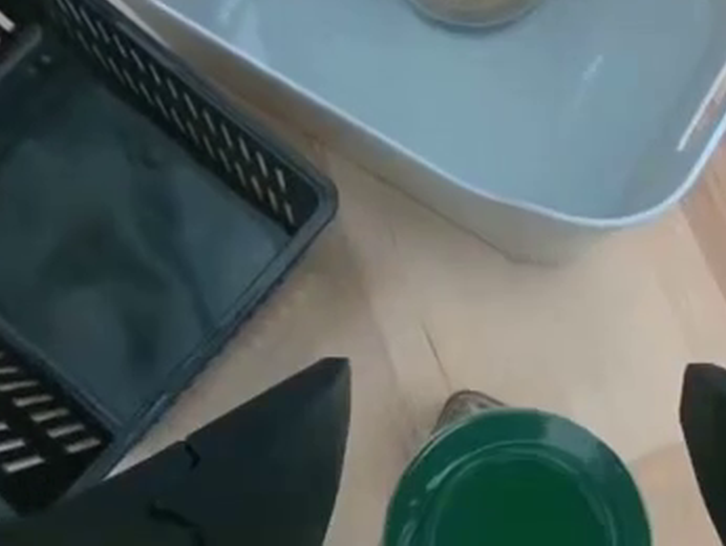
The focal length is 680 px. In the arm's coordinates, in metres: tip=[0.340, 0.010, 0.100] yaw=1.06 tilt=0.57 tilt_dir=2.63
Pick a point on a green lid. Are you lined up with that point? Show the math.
Green lid: pixel (513, 530)
Spot straight below the gripper: (498, 399)
Error right in the image: about -0.003 m
Error up in the image: about -0.023 m
Image right, in the arm's axes = (cos(yaw), sin(yaw)) = (cos(1.06), sin(1.06)) = (0.489, 0.872)
Image up, in the arm's axes = (-sin(yaw), cos(yaw)) = (-0.872, 0.489)
Move = error right * image right + error up * image up = -0.003 * (0.489, 0.872) + (-0.023) * (-0.872, 0.489) = (0.019, -0.014) m
Target = tip + move = (0.340, 0.010) + (0.019, -0.014) = (0.359, -0.004) m
Distance to move = sqrt(0.019^2 + (-0.014)^2) = 0.024 m
Lined up (within 0.02 m)? 0.024 >= 0.02, so no
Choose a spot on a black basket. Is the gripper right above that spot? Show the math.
Black basket: pixel (30, 246)
Spot straight below the gripper: (498, 399)
Error right in the image: about -0.156 m
Error up in the image: about 0.049 m
Image right, in the arm's axes = (cos(yaw), sin(yaw)) = (cos(1.06), sin(1.06)) = (0.489, 0.872)
Image up, in the arm's axes = (-sin(yaw), cos(yaw)) = (-0.872, 0.489)
Move = error right * image right + error up * image up = -0.156 * (0.489, 0.872) + 0.049 * (-0.872, 0.489) = (-0.119, -0.112) m
Target = tip + move = (0.340, 0.010) + (-0.119, -0.112) = (0.221, -0.102) m
Distance to move = sqrt((-0.119)^2 + (-0.112)^2) = 0.163 m
Lined up (within 0.02 m)? 0.163 >= 0.02, so no
